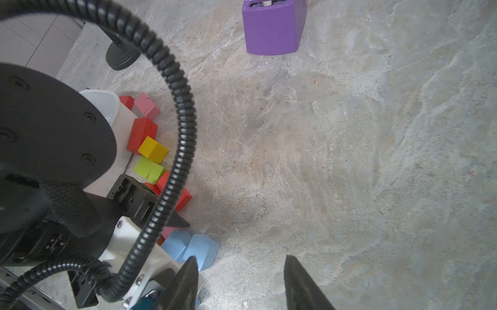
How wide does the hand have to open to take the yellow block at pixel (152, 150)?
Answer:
1.2 in
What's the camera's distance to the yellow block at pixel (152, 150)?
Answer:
11.6 in
